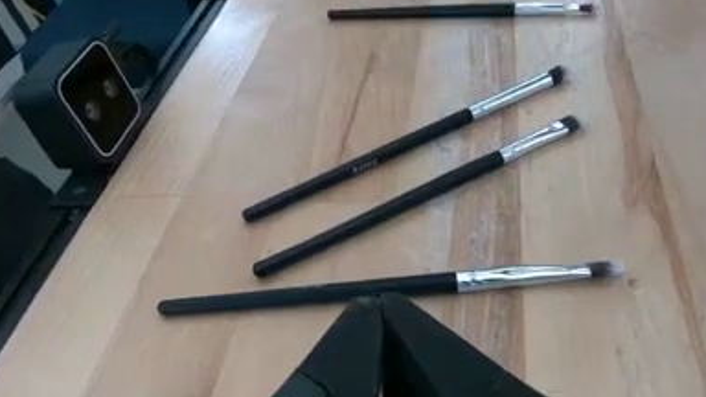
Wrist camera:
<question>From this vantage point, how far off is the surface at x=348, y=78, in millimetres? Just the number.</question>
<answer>300</answer>
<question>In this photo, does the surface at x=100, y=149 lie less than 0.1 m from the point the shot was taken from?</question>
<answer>No</answer>
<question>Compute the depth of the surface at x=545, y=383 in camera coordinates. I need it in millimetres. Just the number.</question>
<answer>169</answer>
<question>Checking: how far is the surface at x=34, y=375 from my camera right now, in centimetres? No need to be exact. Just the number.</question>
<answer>20</answer>
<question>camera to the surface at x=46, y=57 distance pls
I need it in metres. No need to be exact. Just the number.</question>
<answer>0.26</answer>
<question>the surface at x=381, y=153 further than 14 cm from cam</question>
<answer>Yes</answer>
